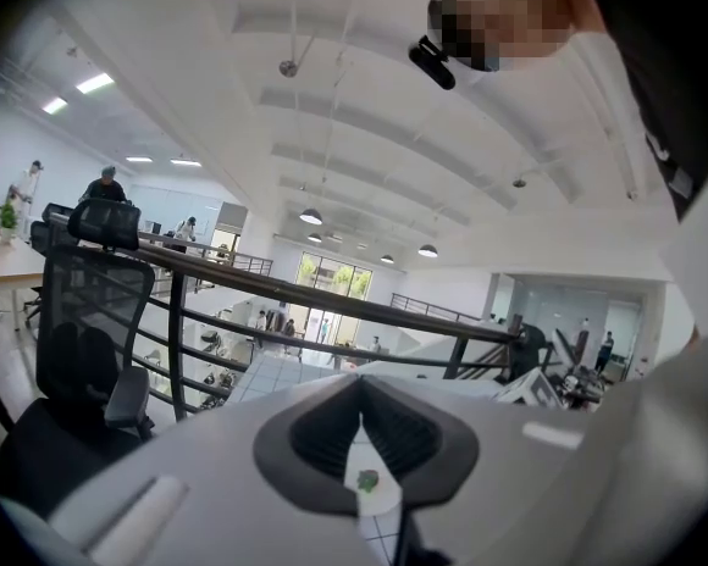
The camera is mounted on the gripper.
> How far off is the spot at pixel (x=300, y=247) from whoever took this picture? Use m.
~6.345 metres
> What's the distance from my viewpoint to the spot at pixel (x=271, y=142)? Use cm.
~343.8 centimetres
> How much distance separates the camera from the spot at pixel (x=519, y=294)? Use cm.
~429.4 centimetres
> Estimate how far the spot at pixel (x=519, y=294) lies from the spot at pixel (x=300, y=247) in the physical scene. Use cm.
~720.6 centimetres
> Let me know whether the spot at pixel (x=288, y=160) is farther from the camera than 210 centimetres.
yes
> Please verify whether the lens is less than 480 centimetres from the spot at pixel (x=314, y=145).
yes
